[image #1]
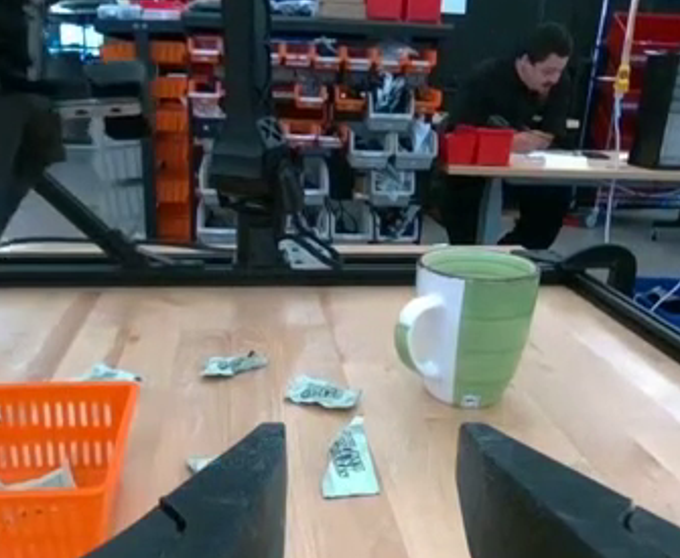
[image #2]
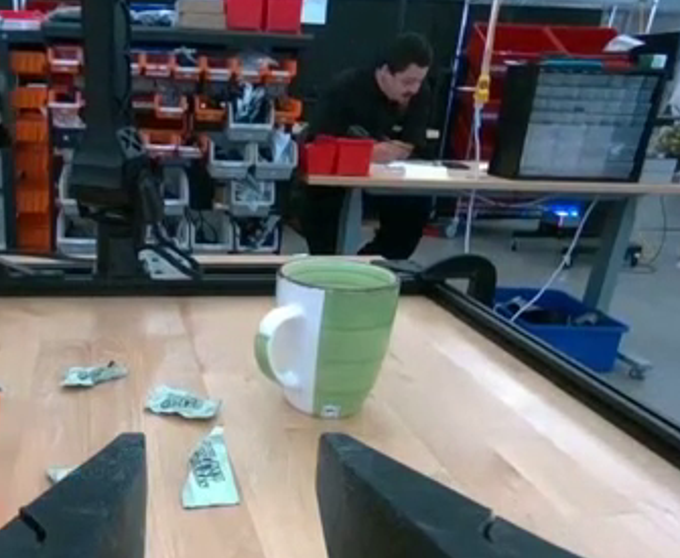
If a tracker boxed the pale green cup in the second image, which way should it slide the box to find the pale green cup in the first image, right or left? right
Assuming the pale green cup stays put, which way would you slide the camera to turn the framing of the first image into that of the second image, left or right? right
